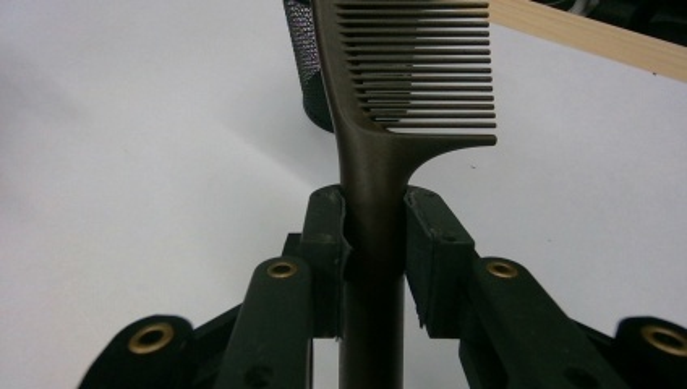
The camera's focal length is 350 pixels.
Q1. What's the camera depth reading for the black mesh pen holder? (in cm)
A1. 24.4 cm

